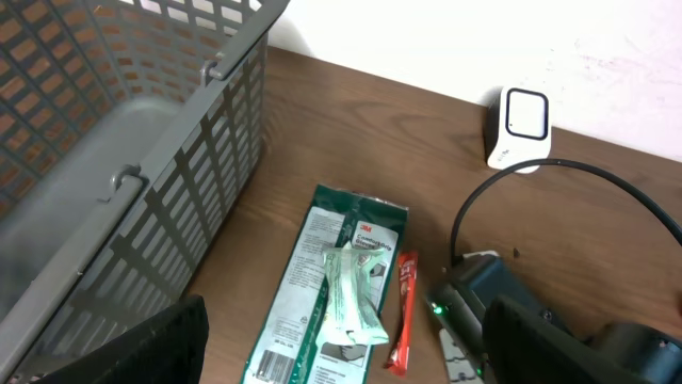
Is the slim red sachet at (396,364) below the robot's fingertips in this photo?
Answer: Yes.
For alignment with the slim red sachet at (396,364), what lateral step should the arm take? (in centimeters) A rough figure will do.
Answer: Around 6 cm to the right.
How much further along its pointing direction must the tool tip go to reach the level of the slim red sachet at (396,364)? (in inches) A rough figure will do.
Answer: 8 in ahead.
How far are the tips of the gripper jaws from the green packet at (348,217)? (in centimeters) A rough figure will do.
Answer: I estimate 40 cm.
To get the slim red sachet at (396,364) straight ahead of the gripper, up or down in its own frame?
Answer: Move the gripper down.
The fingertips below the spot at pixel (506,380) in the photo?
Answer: No.
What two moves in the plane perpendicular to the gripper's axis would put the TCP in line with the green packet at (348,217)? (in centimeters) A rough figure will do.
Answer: The gripper should go 1 cm to the right and 18 cm down.
